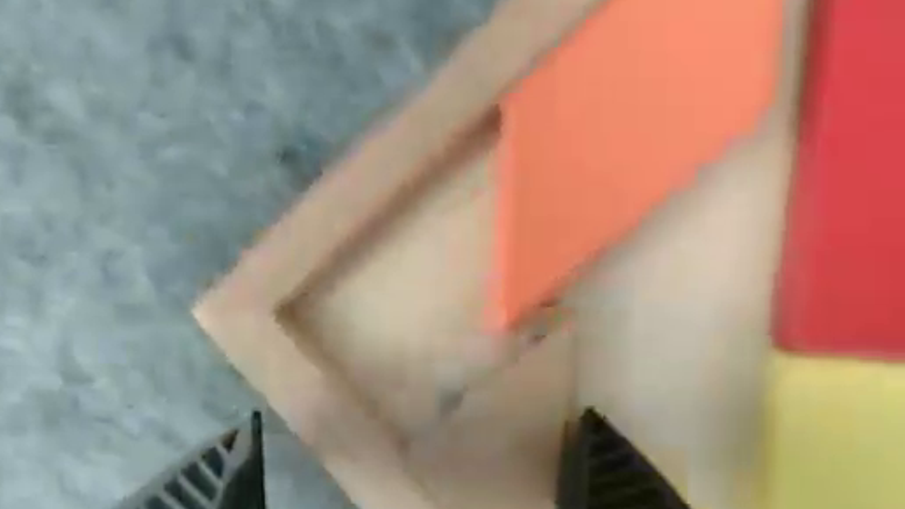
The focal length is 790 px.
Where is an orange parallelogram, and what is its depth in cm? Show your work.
Position in the image: (669, 72)
Edge pixels: (569, 37), (694, 175)
Apparent size = sqrt((694 - 569)**2 + (175 - 37)**2) = 186 px
True size ~ 2.5 cm
Distance = focal length * true size / apparent size = 790 * 2.5 / 186 = 10.6 cm
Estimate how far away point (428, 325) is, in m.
0.12
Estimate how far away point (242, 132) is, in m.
0.13
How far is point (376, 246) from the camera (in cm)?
12.4
